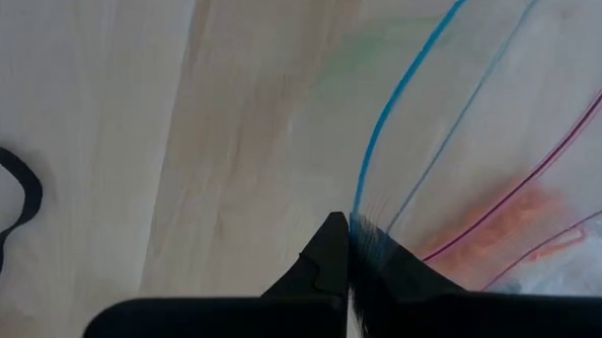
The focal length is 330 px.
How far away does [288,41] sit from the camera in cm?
21.9

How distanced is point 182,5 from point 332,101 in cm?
11.3

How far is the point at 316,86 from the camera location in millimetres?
227

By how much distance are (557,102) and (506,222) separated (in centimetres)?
10.3

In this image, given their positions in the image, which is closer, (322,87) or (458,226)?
(322,87)

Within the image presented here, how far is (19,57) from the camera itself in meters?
0.20

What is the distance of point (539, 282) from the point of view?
26.2 cm

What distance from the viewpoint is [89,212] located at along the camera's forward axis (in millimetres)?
226

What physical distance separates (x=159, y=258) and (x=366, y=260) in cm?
20.6

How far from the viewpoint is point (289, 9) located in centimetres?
21.5

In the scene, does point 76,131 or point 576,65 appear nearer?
point 76,131

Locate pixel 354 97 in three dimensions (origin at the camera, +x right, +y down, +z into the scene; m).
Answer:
(0.038, -0.050, 0.232)

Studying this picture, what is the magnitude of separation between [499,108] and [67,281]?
340 mm

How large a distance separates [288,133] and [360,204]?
77 millimetres

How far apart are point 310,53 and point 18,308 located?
26.7cm

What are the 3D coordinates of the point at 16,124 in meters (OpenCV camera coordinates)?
(-0.178, -0.028, 0.210)

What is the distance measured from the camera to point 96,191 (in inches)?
8.81

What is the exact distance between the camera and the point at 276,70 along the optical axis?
0.728 ft

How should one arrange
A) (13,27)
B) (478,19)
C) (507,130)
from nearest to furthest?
(13,27) → (478,19) → (507,130)

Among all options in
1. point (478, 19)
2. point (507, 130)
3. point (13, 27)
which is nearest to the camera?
point (13, 27)

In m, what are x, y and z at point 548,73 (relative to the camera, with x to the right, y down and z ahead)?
(0.192, -0.074, 0.245)

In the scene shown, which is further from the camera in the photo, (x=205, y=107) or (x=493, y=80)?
(x=493, y=80)

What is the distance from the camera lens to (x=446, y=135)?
0.25 m
